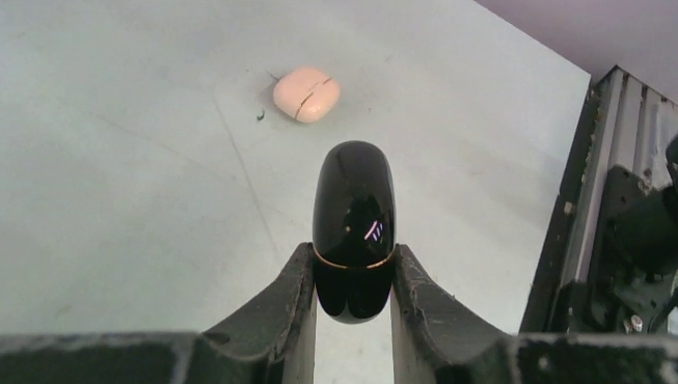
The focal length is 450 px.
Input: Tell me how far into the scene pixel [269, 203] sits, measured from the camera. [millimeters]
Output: 315
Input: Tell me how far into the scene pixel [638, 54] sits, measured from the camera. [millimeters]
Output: 561
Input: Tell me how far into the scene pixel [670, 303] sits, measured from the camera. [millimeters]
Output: 351
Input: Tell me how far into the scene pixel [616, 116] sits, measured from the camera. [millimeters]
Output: 518
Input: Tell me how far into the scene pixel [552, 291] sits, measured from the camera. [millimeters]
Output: 352
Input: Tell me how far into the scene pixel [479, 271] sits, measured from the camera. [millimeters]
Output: 333
